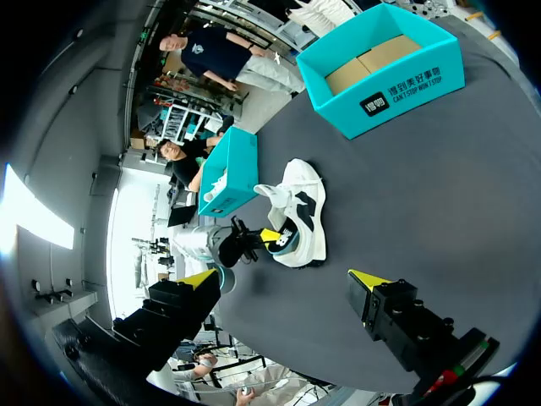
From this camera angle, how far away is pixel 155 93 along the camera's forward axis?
79.81 inches

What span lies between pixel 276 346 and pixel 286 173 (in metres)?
0.58

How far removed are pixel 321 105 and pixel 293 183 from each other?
0.651ft

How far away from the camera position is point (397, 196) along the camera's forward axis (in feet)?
1.00

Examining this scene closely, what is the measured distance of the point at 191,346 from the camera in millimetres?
1583

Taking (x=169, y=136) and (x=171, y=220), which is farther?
(x=169, y=136)

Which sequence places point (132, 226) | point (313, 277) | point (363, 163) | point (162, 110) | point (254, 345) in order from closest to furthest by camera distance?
point (363, 163)
point (313, 277)
point (254, 345)
point (162, 110)
point (132, 226)

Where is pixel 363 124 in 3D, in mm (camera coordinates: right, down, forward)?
(182, -192, 348)

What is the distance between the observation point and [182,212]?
1430 millimetres

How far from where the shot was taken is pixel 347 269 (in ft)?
1.20

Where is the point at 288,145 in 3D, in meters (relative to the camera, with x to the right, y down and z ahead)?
(0.017, -0.219, 0.589)

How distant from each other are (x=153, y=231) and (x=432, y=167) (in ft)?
14.79

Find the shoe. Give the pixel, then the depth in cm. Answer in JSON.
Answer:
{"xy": [297, 216], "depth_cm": 39.3}

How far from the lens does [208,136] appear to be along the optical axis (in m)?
3.59

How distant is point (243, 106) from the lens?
308.8 centimetres

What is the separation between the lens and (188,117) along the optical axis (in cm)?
300.1

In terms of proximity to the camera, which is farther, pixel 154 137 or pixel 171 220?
pixel 154 137

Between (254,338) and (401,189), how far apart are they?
732 mm
